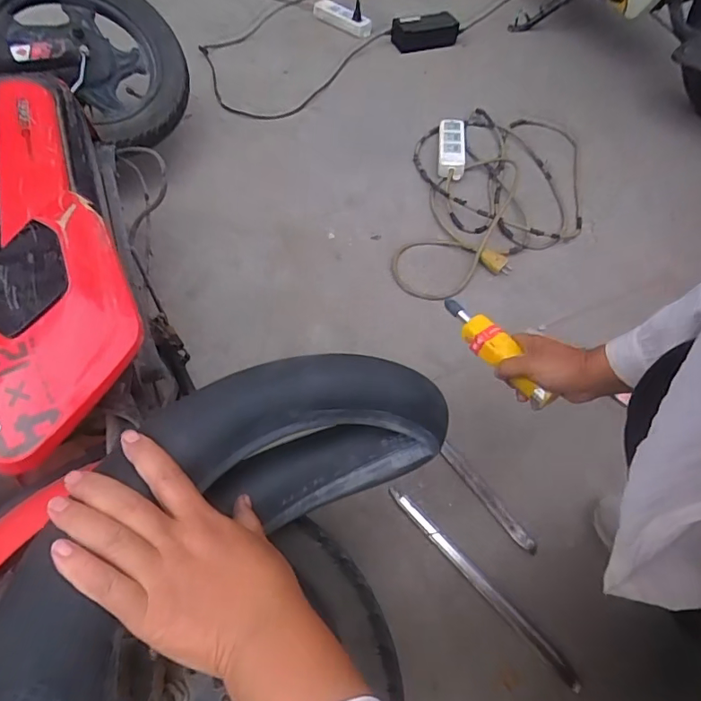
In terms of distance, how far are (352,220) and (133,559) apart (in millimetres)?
758

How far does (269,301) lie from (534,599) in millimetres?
562

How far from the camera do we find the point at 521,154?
3.599 feet

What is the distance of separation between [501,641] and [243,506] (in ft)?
1.261

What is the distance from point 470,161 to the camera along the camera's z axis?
108.0cm

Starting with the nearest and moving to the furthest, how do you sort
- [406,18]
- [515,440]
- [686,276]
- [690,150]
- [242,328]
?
[515,440]
[242,328]
[686,276]
[690,150]
[406,18]

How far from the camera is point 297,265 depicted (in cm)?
86.1

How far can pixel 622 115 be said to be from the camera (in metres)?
1.213

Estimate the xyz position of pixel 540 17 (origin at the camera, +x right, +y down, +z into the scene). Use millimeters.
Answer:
(582, -1018, 1528)

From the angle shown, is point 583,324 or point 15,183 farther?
point 583,324

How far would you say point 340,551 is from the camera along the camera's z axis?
1.479 ft

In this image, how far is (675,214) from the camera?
1.066 m

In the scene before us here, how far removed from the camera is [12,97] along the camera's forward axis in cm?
61.5

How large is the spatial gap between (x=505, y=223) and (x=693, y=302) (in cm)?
53.9

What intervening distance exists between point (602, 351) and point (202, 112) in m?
1.003

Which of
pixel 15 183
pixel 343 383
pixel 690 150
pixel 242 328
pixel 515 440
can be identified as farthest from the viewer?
pixel 690 150

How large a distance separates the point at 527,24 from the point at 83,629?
6.069 ft

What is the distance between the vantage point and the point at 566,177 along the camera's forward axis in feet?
3.587

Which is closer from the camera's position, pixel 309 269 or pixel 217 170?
pixel 309 269

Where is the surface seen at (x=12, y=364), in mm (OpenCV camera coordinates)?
(-279, 11, 412)

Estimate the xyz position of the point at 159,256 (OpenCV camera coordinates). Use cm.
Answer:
(-32.0, -15.7, 83.6)

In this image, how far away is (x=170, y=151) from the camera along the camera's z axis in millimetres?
1026

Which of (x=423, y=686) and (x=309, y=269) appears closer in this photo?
(x=423, y=686)
